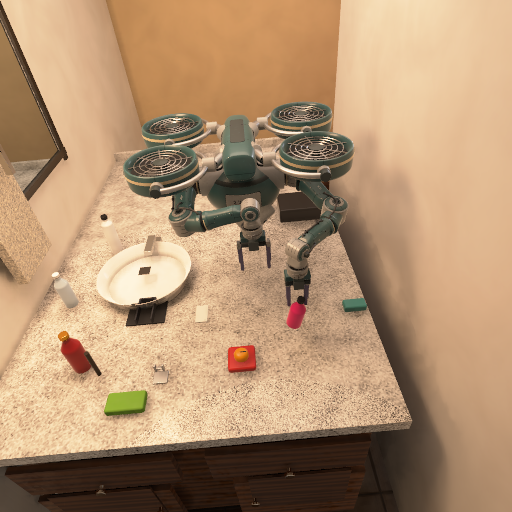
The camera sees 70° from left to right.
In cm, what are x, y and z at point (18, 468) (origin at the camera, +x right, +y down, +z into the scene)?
(-78.7, 70.5, 120.5)

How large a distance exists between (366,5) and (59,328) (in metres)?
1.847

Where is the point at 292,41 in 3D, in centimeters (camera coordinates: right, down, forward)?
(30.8, -180.9, 306.5)

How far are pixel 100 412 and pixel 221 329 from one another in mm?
499

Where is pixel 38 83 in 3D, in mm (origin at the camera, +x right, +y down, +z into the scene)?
(-1058, -839, 1768)

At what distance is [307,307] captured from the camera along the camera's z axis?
148.8 centimetres

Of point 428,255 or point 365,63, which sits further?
point 365,63

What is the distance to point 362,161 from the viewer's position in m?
1.758

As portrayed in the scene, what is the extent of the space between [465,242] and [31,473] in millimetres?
1512

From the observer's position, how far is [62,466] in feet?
3.936

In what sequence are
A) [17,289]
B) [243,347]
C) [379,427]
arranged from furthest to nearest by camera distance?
[17,289]
[243,347]
[379,427]

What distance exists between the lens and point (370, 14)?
4.843ft

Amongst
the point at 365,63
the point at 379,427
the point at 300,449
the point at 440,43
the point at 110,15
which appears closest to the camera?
the point at 440,43

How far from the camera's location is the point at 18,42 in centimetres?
161.6

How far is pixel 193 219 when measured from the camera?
1.113 metres

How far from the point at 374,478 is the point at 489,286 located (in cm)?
140.6

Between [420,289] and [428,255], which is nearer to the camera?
[428,255]

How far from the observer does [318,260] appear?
1702 millimetres

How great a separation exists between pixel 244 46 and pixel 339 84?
142.5 centimetres

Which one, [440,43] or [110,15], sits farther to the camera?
[110,15]

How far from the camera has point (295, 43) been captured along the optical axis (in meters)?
3.076

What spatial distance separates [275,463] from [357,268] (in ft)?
3.676

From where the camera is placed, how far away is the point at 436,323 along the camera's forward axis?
3.813ft
